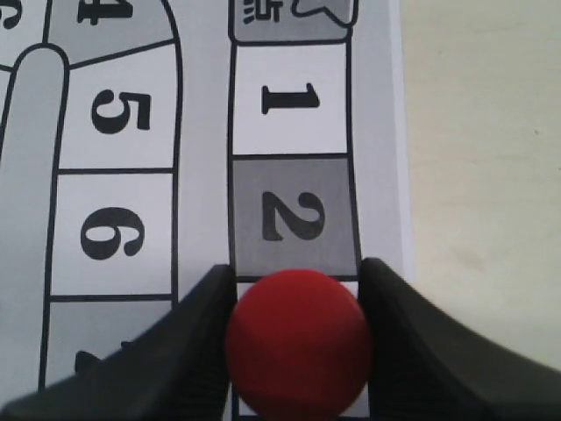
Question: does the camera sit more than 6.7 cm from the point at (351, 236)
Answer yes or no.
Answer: Yes.

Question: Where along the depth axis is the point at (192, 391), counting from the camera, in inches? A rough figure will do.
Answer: About 3 in.

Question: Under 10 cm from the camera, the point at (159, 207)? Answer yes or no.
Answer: No.

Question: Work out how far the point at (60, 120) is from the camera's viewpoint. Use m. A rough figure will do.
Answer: About 0.17 m.

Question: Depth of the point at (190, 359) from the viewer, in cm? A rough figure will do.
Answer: About 7 cm.

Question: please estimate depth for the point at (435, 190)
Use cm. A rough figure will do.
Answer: About 16 cm.

